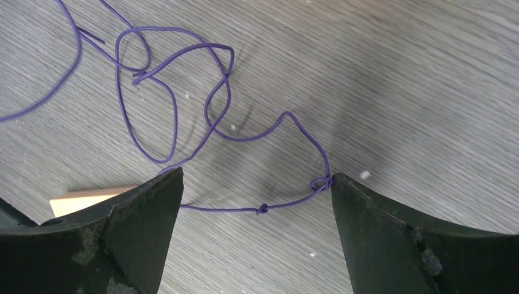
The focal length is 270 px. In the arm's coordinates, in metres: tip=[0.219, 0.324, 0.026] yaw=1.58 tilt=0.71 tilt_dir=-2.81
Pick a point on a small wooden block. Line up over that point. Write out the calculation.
Small wooden block: pixel (73, 201)
Going straight down, the gripper lands at: (262, 170)
Gap right in the image ~ -0.138 m
Gap up in the image ~ -0.032 m
Image right, in the arm's axes = (cos(yaw), sin(yaw)) = (cos(1.58), sin(1.58)) = (-0.009, 1.000)
Image up, in the arm's axes = (-sin(yaw), cos(yaw)) = (-1.000, -0.009)
Move = gap right * image right + gap up * image up = -0.138 * (-0.009, 1.000) + (-0.032) * (-1.000, -0.009) = (0.033, -0.138) m
Target = tip + move = (0.219, 0.324) + (0.033, -0.138) = (0.252, 0.186) m
Distance to move = sqrt(0.033**2 + (-0.138)**2) = 0.142 m
Lined up before moving (within 0.02 m)? 0.142 >= 0.02, so no
